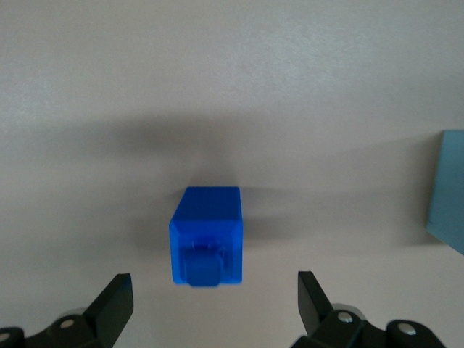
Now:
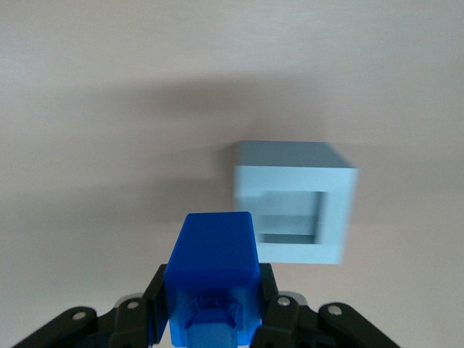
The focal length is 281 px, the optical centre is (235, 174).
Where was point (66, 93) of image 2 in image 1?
[234, 79]
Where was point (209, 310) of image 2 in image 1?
moved
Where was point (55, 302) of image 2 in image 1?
out of view
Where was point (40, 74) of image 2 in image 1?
[204, 54]
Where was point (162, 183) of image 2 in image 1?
[340, 194]
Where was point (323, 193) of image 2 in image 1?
out of view
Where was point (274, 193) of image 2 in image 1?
out of view
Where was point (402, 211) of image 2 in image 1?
out of view
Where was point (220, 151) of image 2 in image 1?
[421, 150]
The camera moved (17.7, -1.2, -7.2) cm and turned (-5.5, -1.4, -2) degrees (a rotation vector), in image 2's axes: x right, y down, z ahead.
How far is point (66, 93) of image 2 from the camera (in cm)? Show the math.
In image 1: (234, 79)
Lens distortion: small
Without the rotation = (234, 79) rotated by (5.5, 1.4, 2) degrees = (245, 48)
Parallax in x = 245 - 66 = 179 px
Pixels from centre = 245 - 235 = 10 px
Depth = (focal length * move right - pixels from centre * move ahead) / parallax = (281 * 17.7 - 10 * (-7.2)) / 179 = (4973.7 - (-72)) / 179 = 5045.7 / 179 = 28.2 cm
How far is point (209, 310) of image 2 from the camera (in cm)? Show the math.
In image 1: it moved, so can't triangulate
Depth by eye ~ 12.4 cm
